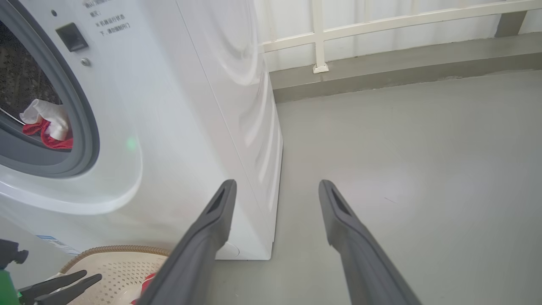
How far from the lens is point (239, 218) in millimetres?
334

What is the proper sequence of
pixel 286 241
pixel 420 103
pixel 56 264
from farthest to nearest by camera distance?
pixel 420 103
pixel 56 264
pixel 286 241

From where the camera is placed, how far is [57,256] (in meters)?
0.628

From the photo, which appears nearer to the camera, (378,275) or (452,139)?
(378,275)

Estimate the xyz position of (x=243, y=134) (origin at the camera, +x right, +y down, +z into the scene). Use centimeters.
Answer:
(-4.5, -5.9, 34.0)

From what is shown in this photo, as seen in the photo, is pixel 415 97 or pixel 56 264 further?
pixel 415 97

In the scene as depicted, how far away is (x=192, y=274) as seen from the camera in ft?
0.199

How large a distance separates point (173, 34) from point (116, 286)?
1.851 feet

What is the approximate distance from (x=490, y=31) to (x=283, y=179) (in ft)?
4.018

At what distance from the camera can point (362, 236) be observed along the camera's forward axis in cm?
7.3

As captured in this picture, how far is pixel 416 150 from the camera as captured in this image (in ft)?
2.024

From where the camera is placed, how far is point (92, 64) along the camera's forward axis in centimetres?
20.0

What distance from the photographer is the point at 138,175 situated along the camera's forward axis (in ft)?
0.965

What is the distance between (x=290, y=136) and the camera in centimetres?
82.1

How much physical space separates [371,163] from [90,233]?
2.423 ft

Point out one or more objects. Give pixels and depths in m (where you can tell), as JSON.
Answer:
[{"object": "grey rubber ring", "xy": [81, 127]}, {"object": "white railing", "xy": [322, 38], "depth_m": 0.950}]

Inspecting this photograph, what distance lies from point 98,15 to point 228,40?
0.187 m

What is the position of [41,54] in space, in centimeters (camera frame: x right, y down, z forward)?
(-23.1, -11.8, 19.5)
